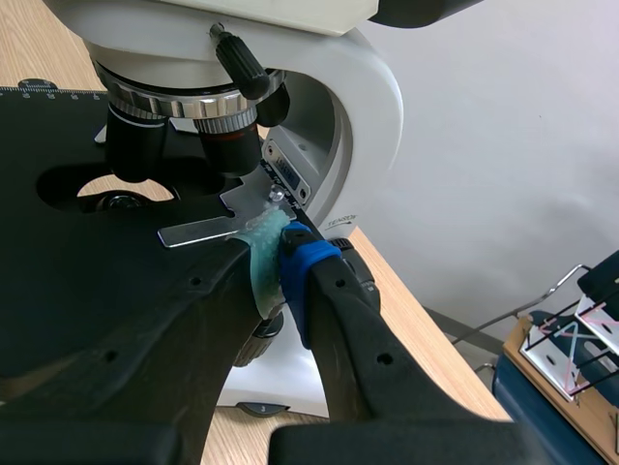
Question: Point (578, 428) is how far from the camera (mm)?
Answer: 884 mm

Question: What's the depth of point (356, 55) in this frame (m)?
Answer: 0.137 m

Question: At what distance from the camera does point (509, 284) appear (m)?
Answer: 1.281 m

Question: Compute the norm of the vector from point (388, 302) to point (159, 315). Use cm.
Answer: 40.9 cm

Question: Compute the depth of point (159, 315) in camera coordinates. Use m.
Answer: 0.077 m

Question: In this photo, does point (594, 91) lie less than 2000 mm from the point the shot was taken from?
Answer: yes

